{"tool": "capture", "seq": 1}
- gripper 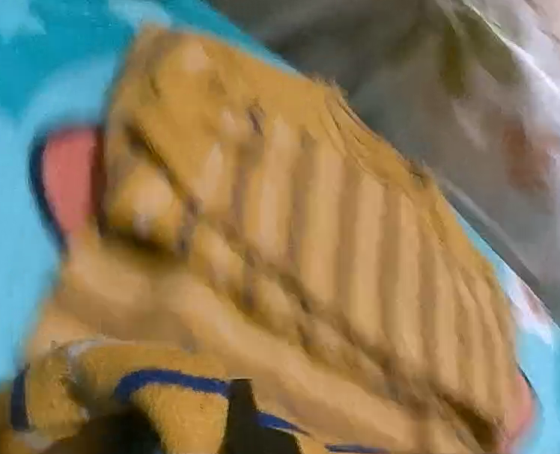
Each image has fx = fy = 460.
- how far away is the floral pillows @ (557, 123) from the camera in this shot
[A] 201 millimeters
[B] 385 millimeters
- B
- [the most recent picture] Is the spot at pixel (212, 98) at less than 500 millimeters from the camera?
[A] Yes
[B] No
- A
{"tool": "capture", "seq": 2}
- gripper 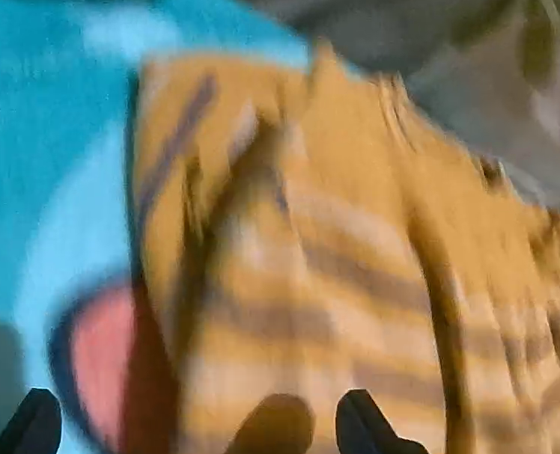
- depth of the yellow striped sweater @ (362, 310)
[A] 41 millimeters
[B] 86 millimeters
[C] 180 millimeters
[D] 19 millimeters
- C
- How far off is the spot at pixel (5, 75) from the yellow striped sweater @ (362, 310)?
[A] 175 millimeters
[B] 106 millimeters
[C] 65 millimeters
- A
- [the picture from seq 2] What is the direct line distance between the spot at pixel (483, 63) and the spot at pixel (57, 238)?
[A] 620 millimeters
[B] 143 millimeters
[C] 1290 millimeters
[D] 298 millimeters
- D
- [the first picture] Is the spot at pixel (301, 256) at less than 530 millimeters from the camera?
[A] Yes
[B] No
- A
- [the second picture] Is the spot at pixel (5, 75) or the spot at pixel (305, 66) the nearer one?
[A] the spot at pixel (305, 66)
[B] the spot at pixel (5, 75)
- B
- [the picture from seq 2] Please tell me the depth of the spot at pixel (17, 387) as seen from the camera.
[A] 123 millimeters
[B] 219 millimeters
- A
